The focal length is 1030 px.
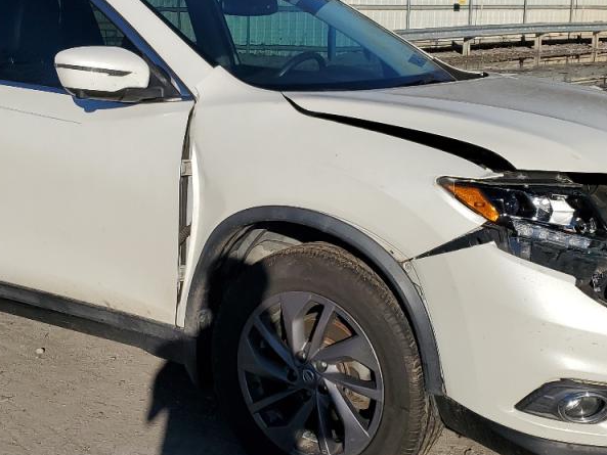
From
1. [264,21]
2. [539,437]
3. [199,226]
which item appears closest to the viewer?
[539,437]

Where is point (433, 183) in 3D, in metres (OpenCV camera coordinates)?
(0.38, -0.13, 3.05)

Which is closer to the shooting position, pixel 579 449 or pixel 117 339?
pixel 579 449

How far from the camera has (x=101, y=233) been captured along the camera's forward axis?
370cm

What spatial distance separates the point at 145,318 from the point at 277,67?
1.06m

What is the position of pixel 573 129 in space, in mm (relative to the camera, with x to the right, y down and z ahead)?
(834, -303, 3209)

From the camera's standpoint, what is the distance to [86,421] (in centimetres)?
406

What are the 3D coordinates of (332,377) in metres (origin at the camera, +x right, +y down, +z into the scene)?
(0.09, 0.48, 3.28)

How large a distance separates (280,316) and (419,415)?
0.56 meters

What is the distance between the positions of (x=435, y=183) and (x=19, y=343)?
8.76 ft

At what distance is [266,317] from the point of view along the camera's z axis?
3.39m

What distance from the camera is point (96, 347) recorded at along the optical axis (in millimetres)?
4920

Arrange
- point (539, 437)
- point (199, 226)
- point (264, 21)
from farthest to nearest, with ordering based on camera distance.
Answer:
point (264, 21), point (199, 226), point (539, 437)

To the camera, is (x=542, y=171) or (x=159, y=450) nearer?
(x=542, y=171)

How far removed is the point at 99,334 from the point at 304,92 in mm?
1228

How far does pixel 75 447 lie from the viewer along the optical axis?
3.83 m

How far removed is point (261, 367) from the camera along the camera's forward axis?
3427 mm

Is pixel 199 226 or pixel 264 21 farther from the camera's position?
pixel 264 21

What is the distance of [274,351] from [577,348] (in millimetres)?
999

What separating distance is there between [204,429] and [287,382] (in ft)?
2.47

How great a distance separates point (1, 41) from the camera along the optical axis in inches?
162

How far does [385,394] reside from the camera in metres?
3.17

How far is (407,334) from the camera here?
3111 millimetres
